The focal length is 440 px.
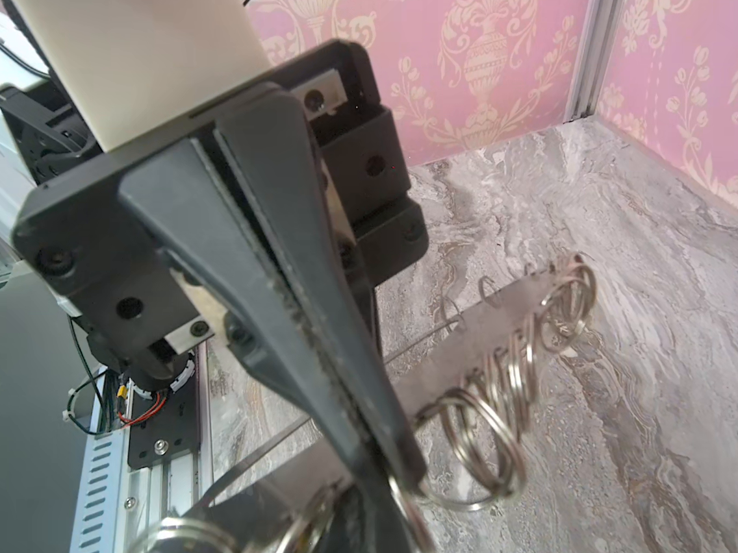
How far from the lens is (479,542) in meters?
0.378

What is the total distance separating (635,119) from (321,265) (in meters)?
0.848

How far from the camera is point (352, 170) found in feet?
0.437

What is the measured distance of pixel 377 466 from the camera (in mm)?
68

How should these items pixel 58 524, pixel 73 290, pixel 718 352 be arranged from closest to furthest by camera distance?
pixel 73 290
pixel 58 524
pixel 718 352

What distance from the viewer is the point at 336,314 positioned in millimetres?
75

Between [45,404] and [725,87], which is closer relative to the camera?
[45,404]

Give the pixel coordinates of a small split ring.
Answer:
[407,506]

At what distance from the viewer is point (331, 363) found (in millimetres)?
73

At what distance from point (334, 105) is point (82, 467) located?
0.486m

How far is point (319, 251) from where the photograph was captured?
81 mm

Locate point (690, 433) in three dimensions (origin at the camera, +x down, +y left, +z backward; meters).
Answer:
(0.135, -0.298, -0.417)

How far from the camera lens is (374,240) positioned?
5.53 inches

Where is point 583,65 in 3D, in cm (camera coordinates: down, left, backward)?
(-35.8, -38.6, -77.7)

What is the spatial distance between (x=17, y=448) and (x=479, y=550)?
0.479 meters

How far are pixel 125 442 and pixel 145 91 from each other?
456 mm

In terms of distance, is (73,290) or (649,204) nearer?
(73,290)

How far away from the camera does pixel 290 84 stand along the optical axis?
0.123 meters
